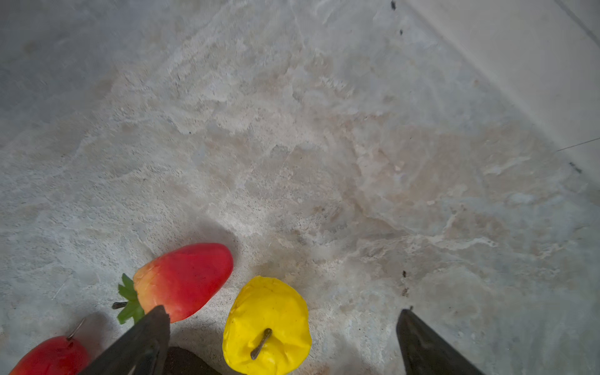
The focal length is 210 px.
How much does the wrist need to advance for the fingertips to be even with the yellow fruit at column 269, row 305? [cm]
5.5 centimetres
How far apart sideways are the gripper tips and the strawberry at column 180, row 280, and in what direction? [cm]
left 9.0 centimetres
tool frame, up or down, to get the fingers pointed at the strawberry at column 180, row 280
down
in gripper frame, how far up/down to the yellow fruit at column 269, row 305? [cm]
down 6.5 centimetres
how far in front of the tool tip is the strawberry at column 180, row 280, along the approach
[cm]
6.5 centimetres
